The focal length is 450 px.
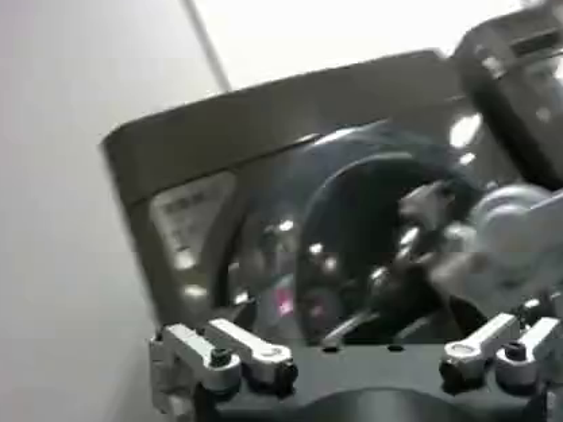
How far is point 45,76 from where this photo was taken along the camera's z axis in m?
1.766

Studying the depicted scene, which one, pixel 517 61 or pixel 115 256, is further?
pixel 115 256

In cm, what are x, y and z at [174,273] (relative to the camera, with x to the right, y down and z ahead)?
(-14.3, 8.5, 63.3)

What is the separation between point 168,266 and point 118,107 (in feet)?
4.295

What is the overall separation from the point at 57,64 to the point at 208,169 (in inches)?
55.92

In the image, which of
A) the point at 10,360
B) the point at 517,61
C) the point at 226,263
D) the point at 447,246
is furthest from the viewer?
the point at 10,360

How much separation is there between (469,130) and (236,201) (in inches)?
18.55

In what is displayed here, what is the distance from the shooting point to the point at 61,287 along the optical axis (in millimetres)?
1439

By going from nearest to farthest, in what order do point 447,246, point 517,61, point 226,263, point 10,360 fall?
1. point 447,246
2. point 226,263
3. point 517,61
4. point 10,360

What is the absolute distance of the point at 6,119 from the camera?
1655 millimetres

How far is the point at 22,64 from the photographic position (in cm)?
177.0

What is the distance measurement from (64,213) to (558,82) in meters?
1.479

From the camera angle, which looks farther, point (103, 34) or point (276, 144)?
point (103, 34)

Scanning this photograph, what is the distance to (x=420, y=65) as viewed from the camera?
87.7 centimetres

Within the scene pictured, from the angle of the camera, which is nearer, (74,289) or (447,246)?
(447,246)

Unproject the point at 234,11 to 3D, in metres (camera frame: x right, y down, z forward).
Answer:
(-0.224, -0.973, 2.179)

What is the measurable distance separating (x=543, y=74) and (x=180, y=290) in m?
0.836

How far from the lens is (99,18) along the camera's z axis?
1939mm

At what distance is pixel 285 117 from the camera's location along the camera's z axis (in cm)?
76.4

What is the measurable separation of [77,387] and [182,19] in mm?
1529

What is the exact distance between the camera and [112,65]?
184.8 centimetres

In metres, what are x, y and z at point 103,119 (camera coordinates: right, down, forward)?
(-0.655, -0.342, 1.731)

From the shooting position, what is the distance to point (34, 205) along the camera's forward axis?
1535mm
